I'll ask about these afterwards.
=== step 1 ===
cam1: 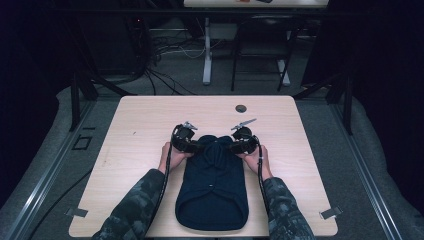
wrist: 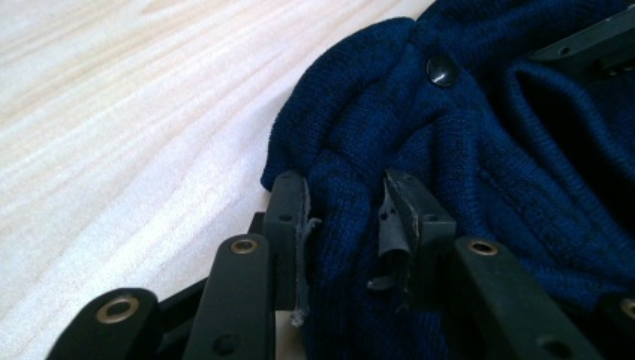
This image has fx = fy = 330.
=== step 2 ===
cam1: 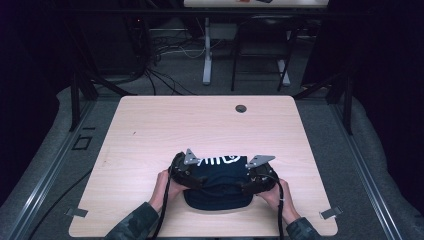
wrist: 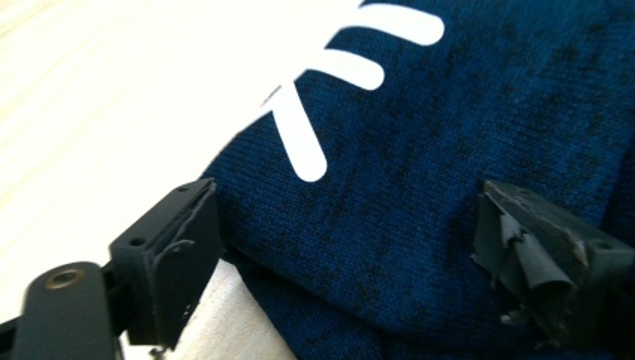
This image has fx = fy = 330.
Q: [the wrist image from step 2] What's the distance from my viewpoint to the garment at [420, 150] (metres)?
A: Roughly 0.108 metres from the viewpoint.
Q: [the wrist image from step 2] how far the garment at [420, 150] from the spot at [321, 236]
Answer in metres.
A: roughly 0.044 metres
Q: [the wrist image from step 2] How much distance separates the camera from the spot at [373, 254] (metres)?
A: 0.096 metres or so.
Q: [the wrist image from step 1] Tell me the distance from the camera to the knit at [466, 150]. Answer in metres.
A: It's roughly 0.095 metres from the lens.
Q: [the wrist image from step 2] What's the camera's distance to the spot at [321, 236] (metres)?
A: The camera is 0.097 metres from the spot at [321, 236].
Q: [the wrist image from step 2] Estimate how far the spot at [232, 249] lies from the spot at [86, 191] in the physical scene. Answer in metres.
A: Just about 0.080 metres.
